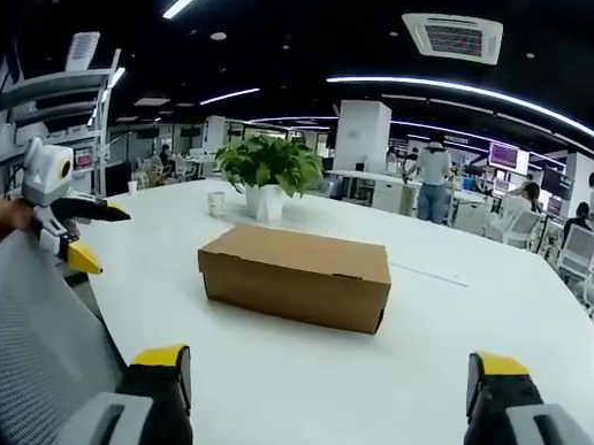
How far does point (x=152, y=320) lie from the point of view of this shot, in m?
0.316

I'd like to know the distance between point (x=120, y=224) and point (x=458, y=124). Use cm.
688.6

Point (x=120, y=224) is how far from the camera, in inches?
29.1

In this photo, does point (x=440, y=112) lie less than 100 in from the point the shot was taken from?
nope

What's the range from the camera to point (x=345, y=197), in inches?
168.7

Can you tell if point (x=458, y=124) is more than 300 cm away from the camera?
yep

